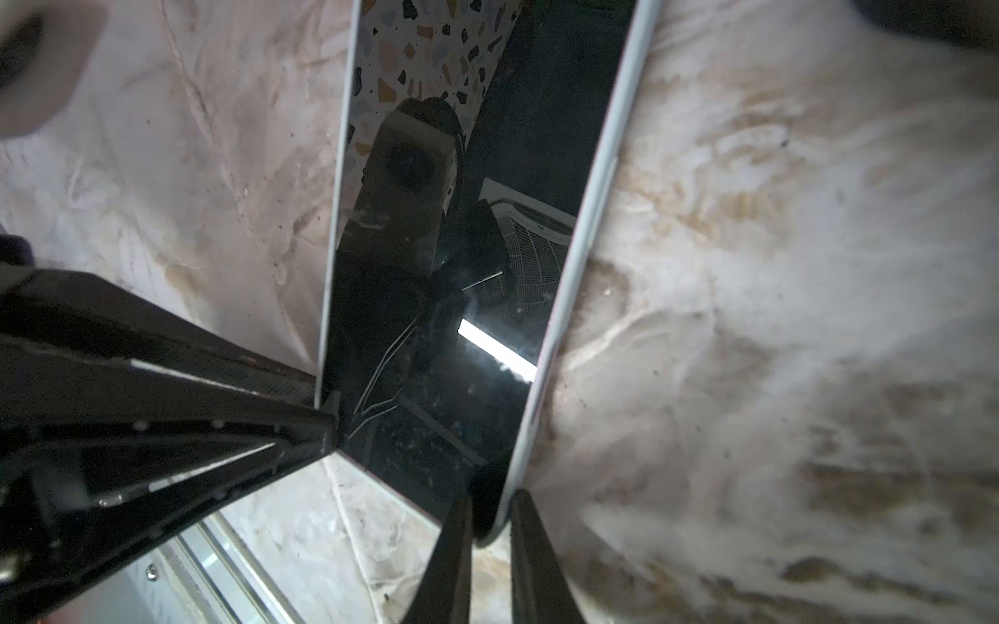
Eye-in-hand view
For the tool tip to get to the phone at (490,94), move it 0.001 meters to the right, 0.093 meters up and 0.038 meters forward.
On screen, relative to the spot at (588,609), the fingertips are higher.
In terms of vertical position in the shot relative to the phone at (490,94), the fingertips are further down.
